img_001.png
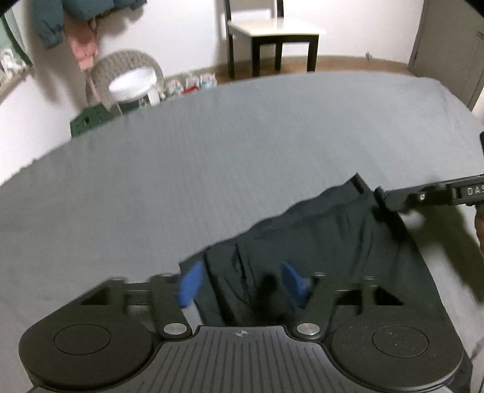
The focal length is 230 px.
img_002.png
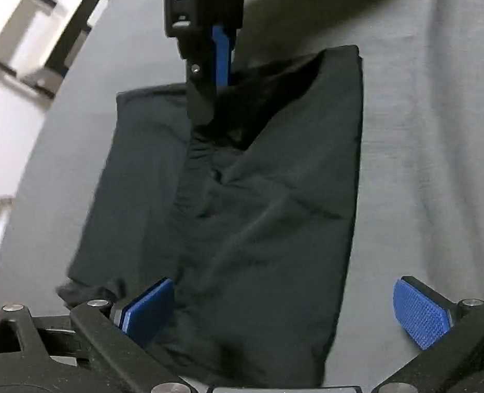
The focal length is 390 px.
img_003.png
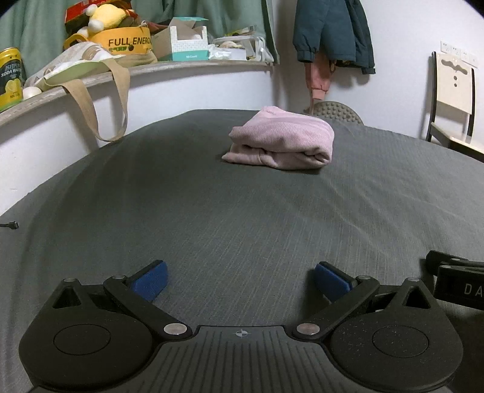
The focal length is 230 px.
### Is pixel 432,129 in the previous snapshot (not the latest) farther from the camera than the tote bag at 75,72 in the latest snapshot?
No.

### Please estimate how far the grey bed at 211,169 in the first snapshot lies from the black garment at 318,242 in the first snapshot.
13.1 cm.

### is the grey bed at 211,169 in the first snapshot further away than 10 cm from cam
Yes.

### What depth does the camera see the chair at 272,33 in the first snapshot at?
78.3 cm.

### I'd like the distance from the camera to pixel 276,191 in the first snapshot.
22.3 cm.

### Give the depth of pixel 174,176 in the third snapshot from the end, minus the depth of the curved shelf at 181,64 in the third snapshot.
-27.4 cm.

